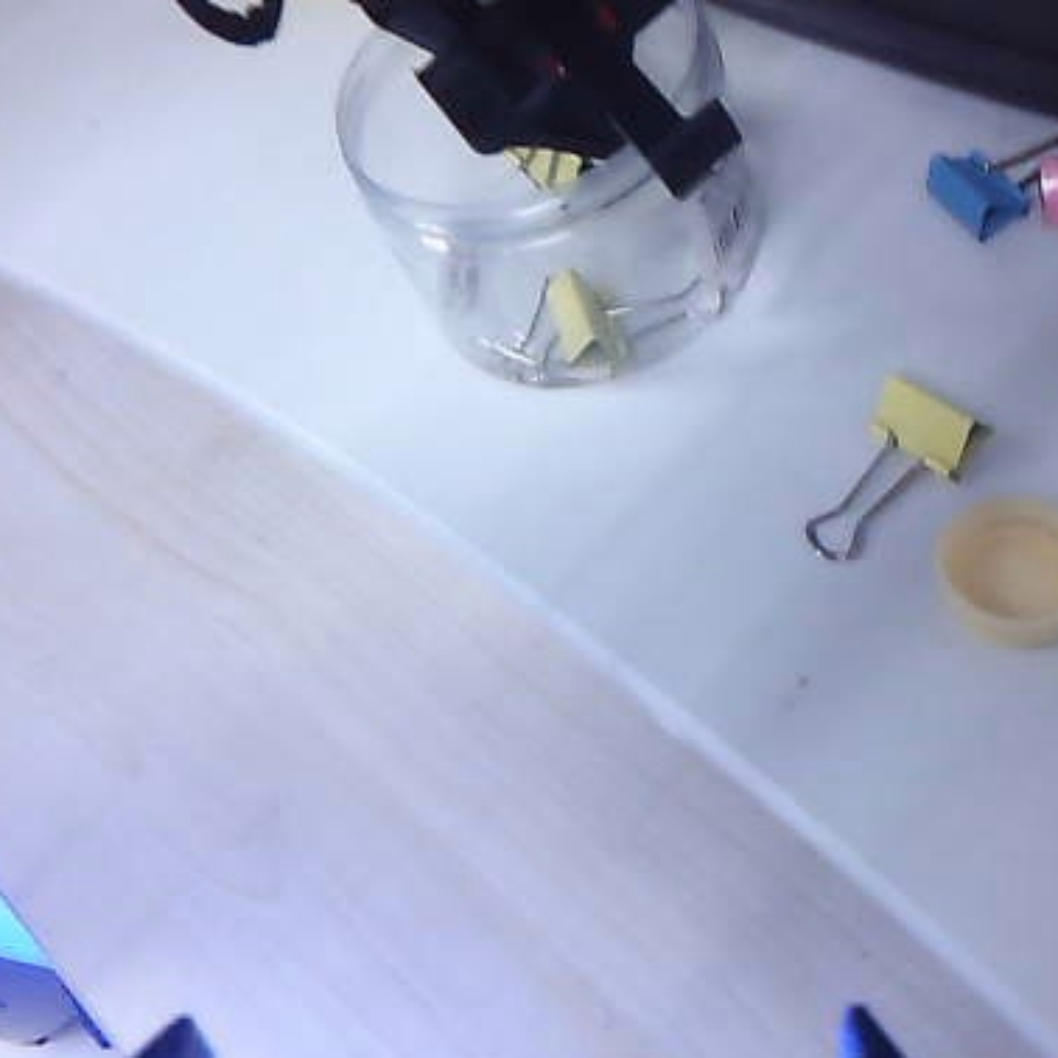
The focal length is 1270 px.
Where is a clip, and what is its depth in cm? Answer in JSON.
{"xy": [913, 424], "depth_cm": 30.7}
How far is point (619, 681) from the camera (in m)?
0.306
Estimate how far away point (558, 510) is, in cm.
33.1
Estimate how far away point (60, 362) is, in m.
0.500
